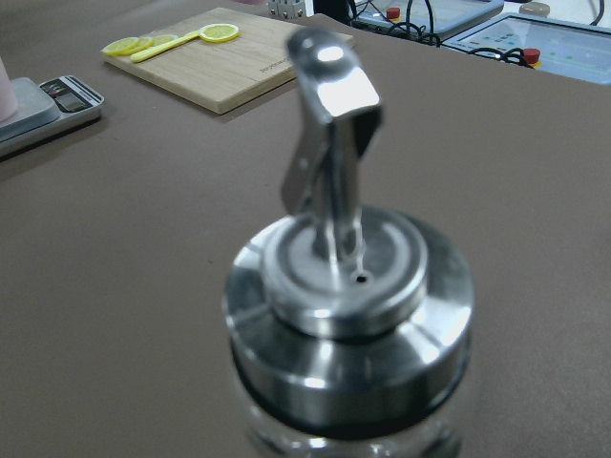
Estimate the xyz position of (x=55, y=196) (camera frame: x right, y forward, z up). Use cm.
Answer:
(-24.4, 42.9, 3.1)

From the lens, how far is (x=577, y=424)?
0.219 m

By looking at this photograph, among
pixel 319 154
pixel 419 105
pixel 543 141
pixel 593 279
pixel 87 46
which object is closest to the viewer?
pixel 319 154

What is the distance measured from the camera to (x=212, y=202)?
1.286ft

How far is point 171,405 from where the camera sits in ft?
0.829

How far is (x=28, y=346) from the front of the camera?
295mm

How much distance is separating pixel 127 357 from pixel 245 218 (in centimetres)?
14.1

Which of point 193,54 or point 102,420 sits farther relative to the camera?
point 193,54

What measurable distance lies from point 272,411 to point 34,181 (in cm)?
40.1

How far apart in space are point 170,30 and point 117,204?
45.5cm

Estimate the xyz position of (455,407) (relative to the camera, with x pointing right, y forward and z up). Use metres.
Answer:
(0.079, 0.233, -0.095)

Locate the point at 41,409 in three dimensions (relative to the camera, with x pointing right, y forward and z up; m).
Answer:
(-0.157, 0.260, -0.108)

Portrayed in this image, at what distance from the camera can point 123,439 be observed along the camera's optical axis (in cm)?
24.1

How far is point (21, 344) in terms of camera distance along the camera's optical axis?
0.297 metres

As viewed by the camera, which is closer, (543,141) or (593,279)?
(593,279)

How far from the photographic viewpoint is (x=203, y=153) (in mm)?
457

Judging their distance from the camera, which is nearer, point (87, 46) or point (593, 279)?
point (593, 279)

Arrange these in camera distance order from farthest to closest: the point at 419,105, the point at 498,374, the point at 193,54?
the point at 193,54, the point at 419,105, the point at 498,374

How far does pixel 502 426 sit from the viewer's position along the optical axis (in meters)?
0.223

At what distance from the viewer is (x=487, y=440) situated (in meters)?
0.219

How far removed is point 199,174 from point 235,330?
277mm

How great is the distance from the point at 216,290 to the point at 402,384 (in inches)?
7.22

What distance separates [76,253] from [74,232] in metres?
0.030
